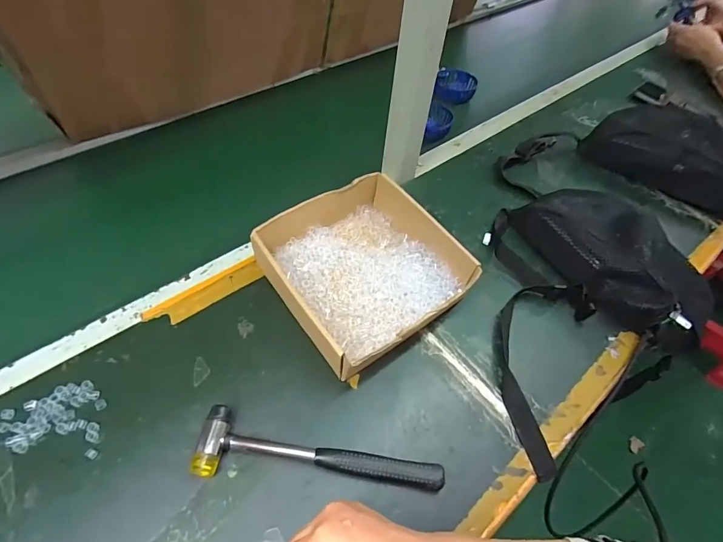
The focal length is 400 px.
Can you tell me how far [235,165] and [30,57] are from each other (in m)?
0.375

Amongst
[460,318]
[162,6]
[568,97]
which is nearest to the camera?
[460,318]

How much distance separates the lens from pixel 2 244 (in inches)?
26.17

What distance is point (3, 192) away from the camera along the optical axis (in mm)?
649

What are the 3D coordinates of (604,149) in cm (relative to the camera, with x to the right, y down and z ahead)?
(40.1, -20.1, 65.5)

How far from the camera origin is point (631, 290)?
19.35 inches

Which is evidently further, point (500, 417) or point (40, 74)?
point (40, 74)

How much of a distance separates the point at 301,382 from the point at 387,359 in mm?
100

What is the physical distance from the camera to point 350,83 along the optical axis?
910 millimetres

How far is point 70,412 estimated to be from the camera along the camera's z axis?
0.396 meters

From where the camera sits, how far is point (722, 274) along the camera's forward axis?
4.385 ft

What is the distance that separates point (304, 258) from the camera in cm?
50.8

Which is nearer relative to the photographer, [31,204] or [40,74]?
[40,74]

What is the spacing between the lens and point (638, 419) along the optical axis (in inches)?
43.69

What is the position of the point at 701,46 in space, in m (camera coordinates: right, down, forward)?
(0.709, -0.467, 0.828)

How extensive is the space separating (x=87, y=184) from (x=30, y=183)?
78 mm

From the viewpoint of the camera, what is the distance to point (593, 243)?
0.519 metres

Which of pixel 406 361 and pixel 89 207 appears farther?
pixel 89 207

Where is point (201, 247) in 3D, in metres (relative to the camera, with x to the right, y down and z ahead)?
(-0.344, -0.051, 0.851)

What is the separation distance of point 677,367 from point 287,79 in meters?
1.314

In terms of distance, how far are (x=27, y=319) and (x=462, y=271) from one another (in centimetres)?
75.2

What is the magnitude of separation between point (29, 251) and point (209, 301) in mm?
444

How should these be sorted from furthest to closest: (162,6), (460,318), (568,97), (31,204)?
(568,97) > (31,204) > (162,6) > (460,318)
